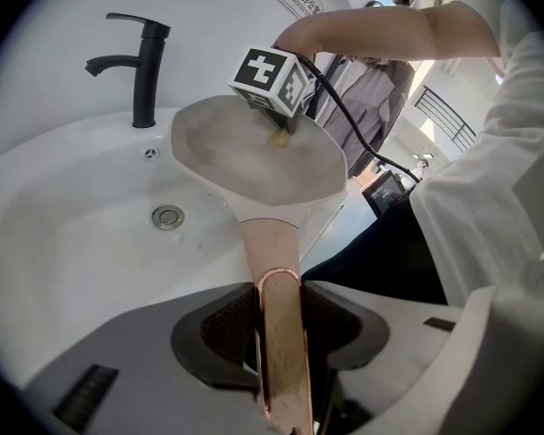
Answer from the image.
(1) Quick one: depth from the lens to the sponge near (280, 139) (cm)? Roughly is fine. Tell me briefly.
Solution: Close to 30cm.
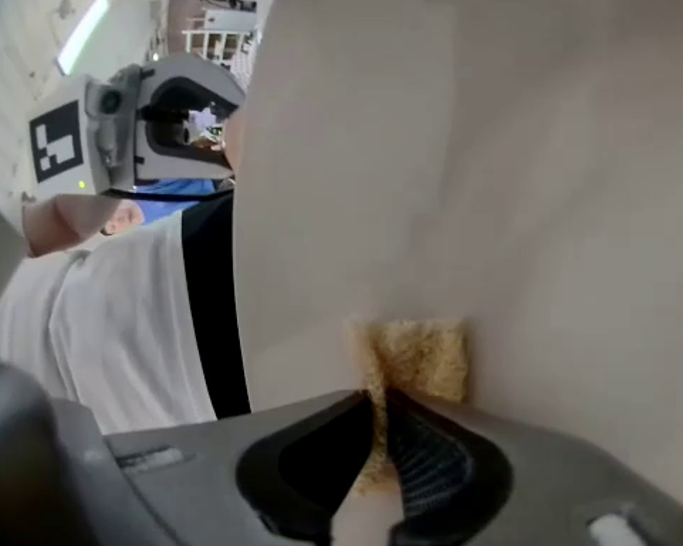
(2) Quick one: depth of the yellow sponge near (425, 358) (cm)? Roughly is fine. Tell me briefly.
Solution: Close to 10cm.
